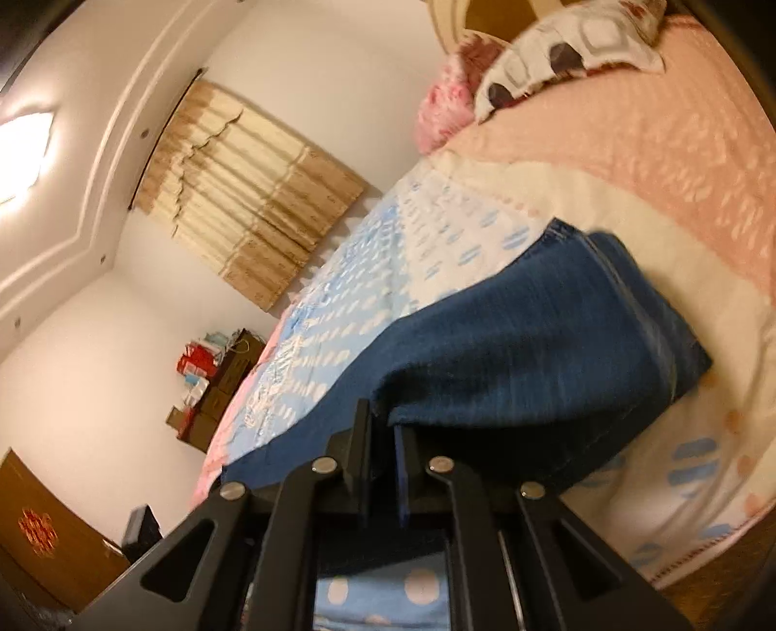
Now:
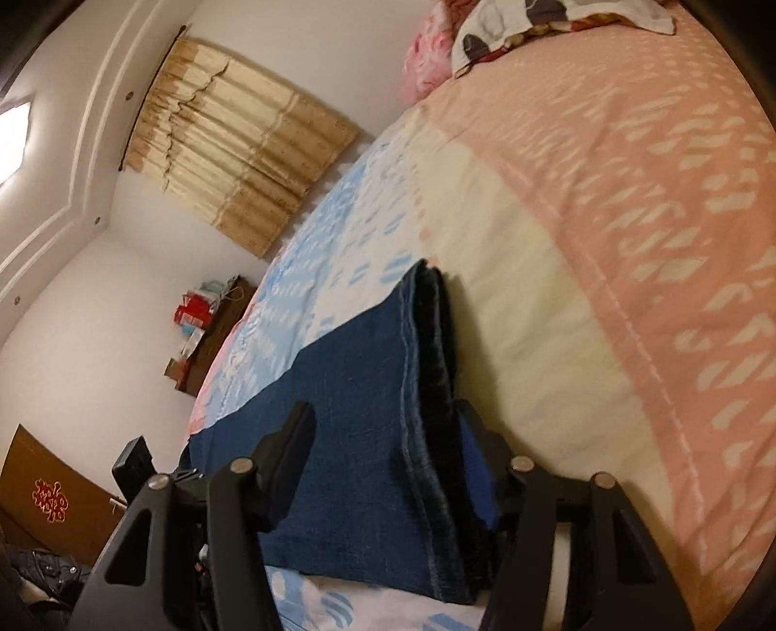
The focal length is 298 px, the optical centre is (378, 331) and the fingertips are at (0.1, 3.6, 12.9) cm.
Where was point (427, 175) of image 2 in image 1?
[501, 187]
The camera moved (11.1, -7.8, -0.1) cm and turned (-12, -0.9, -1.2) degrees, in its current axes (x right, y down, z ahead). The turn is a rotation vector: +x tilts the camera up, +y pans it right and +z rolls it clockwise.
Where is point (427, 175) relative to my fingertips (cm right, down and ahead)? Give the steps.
In image 1: (501, 187)
Lens distortion: too large to triangulate
Depth ≈ 27.8 cm
Right of the camera ≈ 5.0 cm
Down from the camera ≈ -16.3 cm
From the fingertips = (right, down, depth) - fingertips = (5.0, -16.3, 27.8) - (0.1, 3.6, 12.9) = (4.9, -19.9, 14.9) cm
Would closing now pinch that exact spot? no
